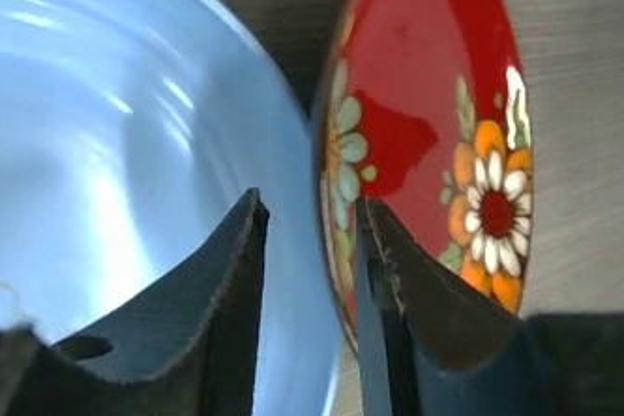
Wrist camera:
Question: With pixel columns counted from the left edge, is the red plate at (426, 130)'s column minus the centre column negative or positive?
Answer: Positive.

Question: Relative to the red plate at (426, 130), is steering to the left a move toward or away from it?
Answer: Away from.

